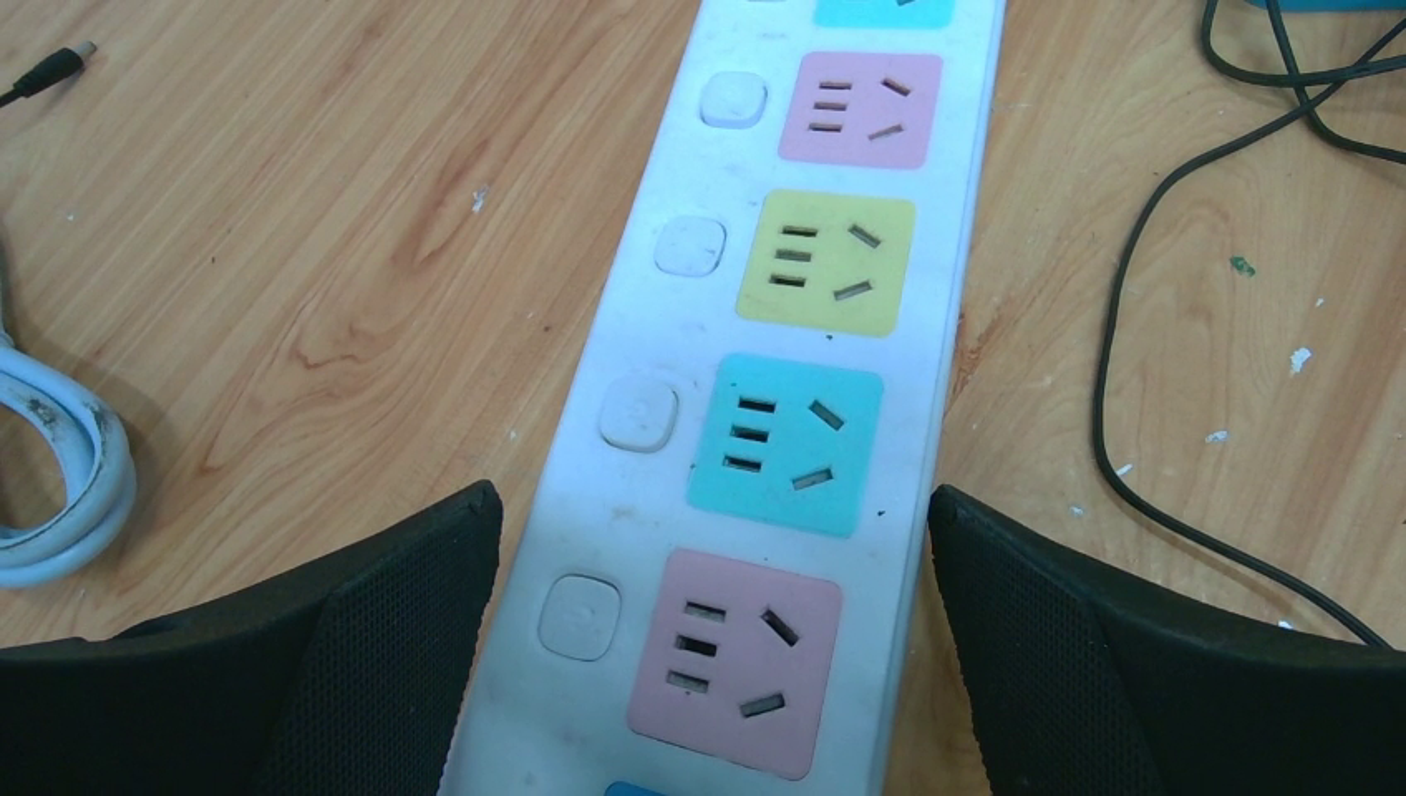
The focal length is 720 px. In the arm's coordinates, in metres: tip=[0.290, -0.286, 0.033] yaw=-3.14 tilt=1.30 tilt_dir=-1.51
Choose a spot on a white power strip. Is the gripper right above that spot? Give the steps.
White power strip: pixel (690, 662)
Going straight down, the gripper lands at: (712, 494)
Error right in the picture: about 0.000 m
Error up in the picture: about -0.035 m
Picture right, in the arm's axes = (cos(yaw), sin(yaw)) = (cos(-3.14), sin(-3.14)) = (-1.000, -0.002)
Picture up, in the arm's axes = (-sin(yaw), cos(yaw)) = (0.002, -1.000)
Move = error right * picture right + error up * picture up = 0.000 * (-1.000, -0.002) + (-0.035) * (0.002, -1.000) = (0.000, 0.035) m
New position = tip + move = (0.290, -0.286) + (0.000, 0.035) = (0.290, -0.251) m
Length of the move = sqrt(0.000^2 + 0.035^2) = 0.035 m
Lined up (within 0.02 m)? 0.035 >= 0.02, so no
